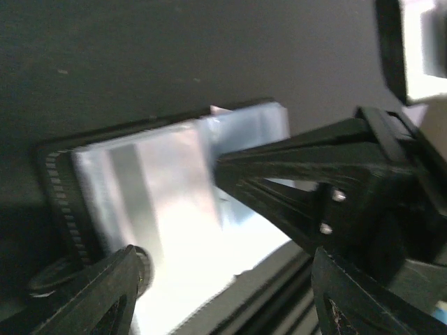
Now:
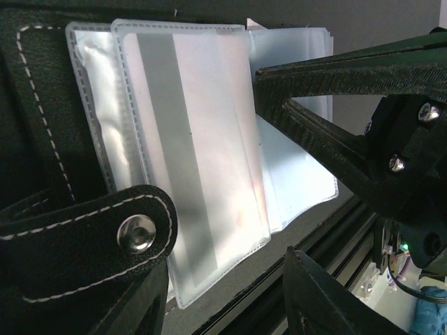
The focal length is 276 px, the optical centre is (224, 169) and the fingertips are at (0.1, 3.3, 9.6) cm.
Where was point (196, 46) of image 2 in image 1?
[157, 147]
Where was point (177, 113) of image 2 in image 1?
[143, 197]
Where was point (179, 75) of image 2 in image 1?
[143, 171]
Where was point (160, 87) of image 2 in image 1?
[129, 181]
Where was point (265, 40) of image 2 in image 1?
[226, 124]
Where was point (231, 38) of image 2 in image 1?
[189, 133]
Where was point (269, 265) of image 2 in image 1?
[247, 297]
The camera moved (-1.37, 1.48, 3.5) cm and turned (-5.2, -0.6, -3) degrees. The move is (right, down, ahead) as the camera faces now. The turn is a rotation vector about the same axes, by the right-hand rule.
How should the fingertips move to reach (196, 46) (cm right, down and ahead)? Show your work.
In image 1: (157, 147)
Lens distortion: small
Corrected for the turn = (157, 147) rotated by (5.2, 0.6, 3) degrees = (161, 118)
Disparity in y = 118 - 46 = 72 px
Pixels from centre = 118 - 169 = -51 px
Depth = (focal length × move down - pixels from centre × move ahead) / disparity = (276 × 1.48 - (-51) × 3.5) / 72 = (408.48 - (-178.5)) / 72 = 586.98 / 72 = 8.2 cm
Right of the camera = (x - centre x) × depth / focal length = (196 - 224) × 8.2 / 276 = -0.8 cm
Down from the camera = (y - centre y) × depth / focal length = (46 - 169) × 8.2 / 276 = -3.7 cm
Offset = (right, down, depth) - fingertips = (-0.8, -3.7, 8.2) - (0.1, 3.3, 9.6) = (-0.9, -7.0, -1.4) cm
If I closed now, would that point be between the fingertips? no
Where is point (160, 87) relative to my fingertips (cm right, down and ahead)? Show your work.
In image 1: (129, 181)
Lens distortion: small
Corrected for the turn = (129, 181) rotated by (5.2, 0.6, 3) degrees = (132, 151)
Disparity in y = 151 - 87 = 64 px
Pixels from centre = 151 - 169 = -18 px
Depth = (focal length × move down - pixels from centre × move ahead) / disparity = (276 × 1.48 - (-18) × 3.5) / 64 = (408.48 - (-63)) / 64 = 471.48 / 64 = 7.4 cm
Right of the camera = (x - centre x) × depth / focal length = (160 - 224) × 7.4 / 276 = -1.7 cm
Down from the camera = (y - centre y) × depth / focal length = (87 - 169) × 7.4 / 276 = -2.2 cm
Offset = (right, down, depth) - fingertips = (-1.7, -2.2, 7.4) - (0.1, 3.3, 9.6) = (-1.8, -5.5, -2.2) cm
If I closed now, would that point be between the fingertips? no
